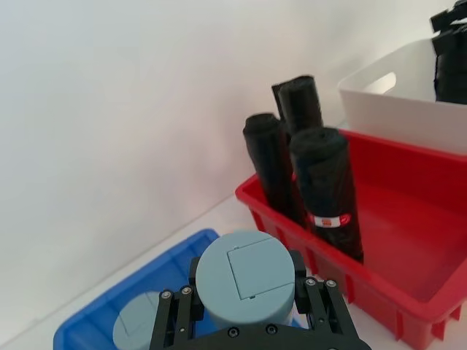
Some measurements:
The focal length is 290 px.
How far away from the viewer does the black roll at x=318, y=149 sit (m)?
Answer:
Roughly 0.200m
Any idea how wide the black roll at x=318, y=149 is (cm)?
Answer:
Roughly 4.0cm
